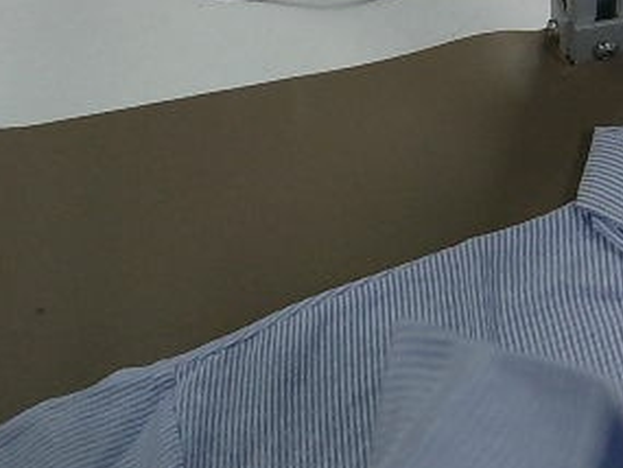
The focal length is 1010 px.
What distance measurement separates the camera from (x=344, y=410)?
37.9 cm

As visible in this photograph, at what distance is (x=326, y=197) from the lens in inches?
17.44

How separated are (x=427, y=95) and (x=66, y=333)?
0.19 metres

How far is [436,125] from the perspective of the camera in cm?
45.7

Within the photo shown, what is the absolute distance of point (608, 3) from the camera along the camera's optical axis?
0.43 m

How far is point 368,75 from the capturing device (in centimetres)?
48.3

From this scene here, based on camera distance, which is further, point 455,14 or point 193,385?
point 455,14

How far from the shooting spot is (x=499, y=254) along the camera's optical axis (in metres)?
0.41

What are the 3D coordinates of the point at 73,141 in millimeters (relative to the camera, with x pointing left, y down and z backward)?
(118, -46, -493)

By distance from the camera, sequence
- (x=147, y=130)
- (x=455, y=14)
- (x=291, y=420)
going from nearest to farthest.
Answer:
(x=291, y=420) < (x=147, y=130) < (x=455, y=14)

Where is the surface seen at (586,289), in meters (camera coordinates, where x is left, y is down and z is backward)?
(-0.105, 0.021, -0.393)

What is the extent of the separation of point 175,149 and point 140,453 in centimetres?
15.6

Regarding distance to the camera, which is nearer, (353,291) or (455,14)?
(353,291)

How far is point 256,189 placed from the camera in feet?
1.49

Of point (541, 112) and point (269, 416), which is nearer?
point (269, 416)

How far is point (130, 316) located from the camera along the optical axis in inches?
16.69

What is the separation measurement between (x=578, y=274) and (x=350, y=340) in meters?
0.09

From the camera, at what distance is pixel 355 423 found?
375mm

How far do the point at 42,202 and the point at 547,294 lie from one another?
0.768ft

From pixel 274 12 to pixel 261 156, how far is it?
0.836ft

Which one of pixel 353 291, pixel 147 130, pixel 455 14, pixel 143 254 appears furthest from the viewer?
pixel 455 14

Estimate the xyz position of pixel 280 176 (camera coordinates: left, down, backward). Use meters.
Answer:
(0.014, -0.026, -0.455)

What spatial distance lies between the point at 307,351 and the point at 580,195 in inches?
4.98
